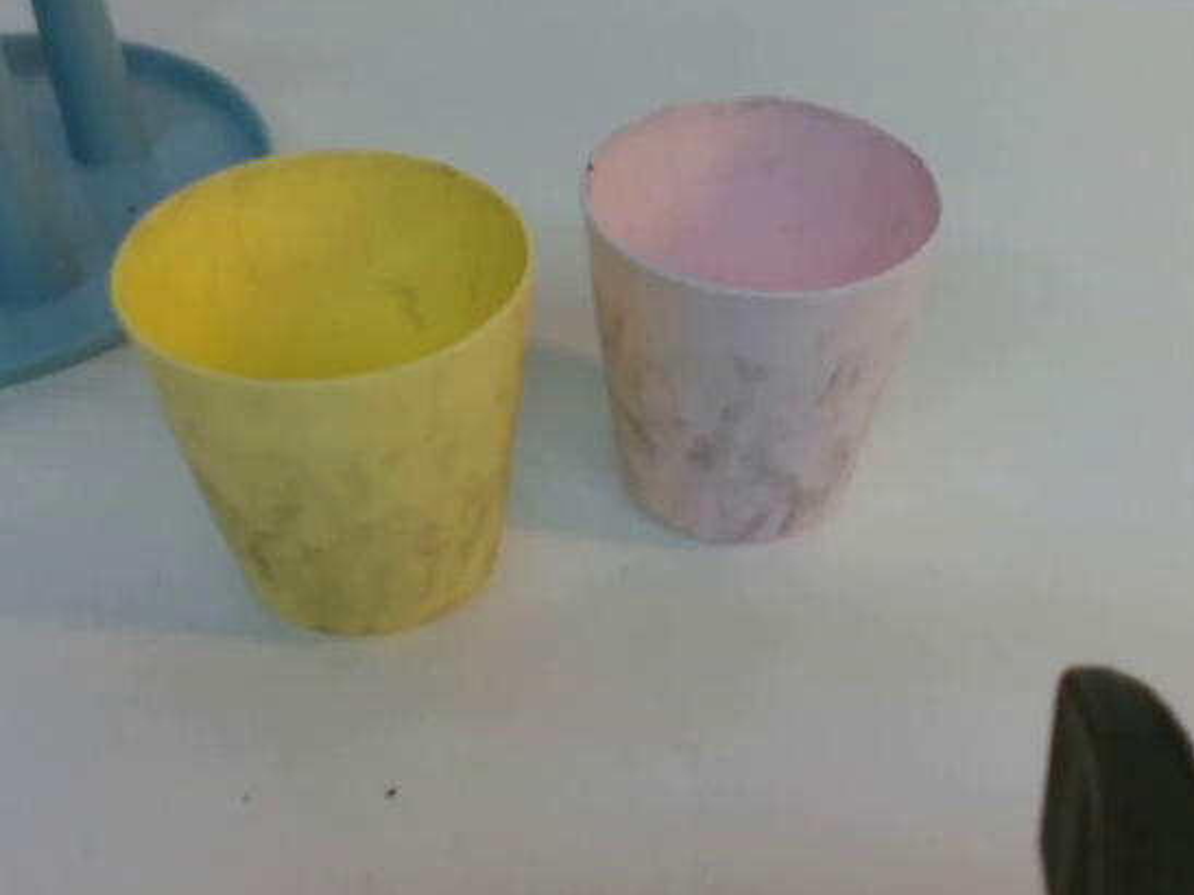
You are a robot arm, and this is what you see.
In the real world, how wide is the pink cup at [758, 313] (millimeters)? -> about 67 mm
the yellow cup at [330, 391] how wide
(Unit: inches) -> about 3 in
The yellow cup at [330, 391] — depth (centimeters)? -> about 22 cm
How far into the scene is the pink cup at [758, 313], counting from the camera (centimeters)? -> about 25 cm
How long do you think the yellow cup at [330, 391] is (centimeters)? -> about 10 cm
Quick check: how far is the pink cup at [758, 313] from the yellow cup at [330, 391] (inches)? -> about 3 in
